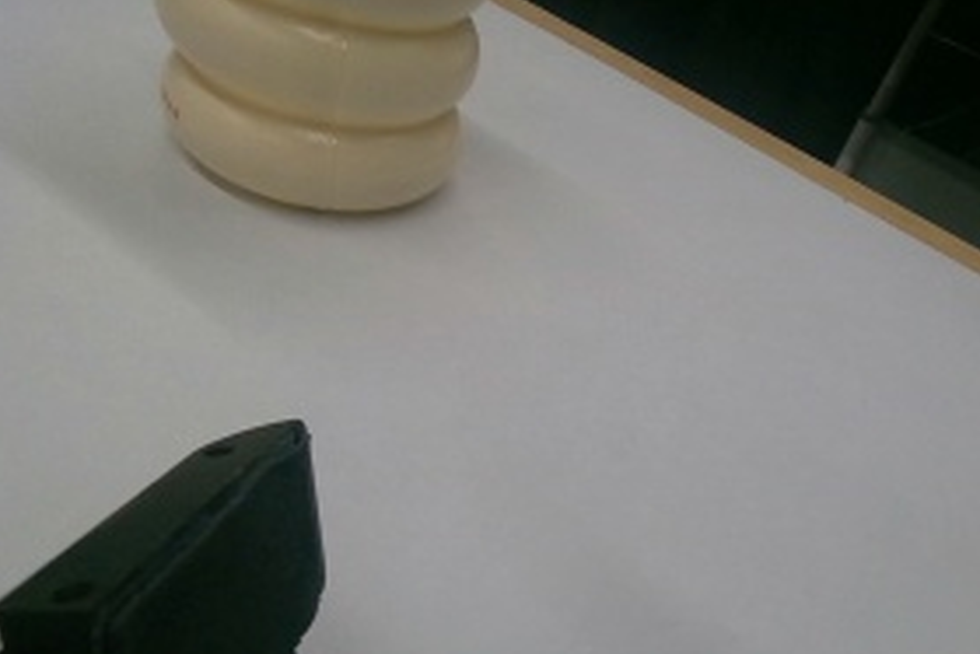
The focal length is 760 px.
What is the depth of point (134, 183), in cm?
24.7
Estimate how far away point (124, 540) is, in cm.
6.5
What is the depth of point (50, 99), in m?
0.267
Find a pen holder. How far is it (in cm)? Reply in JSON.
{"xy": [320, 75], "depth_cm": 22.9}
